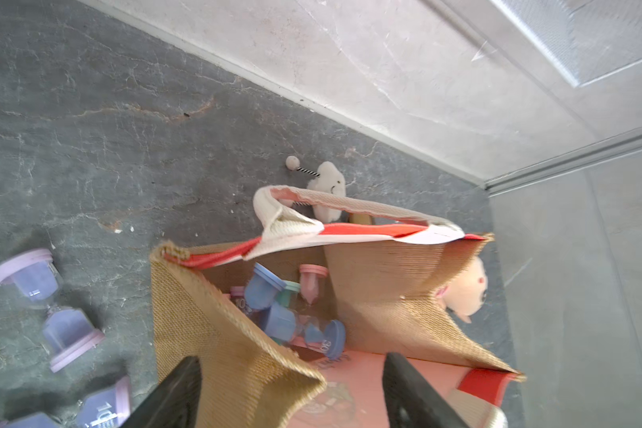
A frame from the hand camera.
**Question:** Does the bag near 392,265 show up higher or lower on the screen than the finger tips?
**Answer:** Higher

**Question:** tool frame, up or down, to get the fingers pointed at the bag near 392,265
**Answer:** down

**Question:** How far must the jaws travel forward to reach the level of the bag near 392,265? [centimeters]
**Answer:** 15.2

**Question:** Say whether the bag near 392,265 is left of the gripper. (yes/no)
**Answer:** No

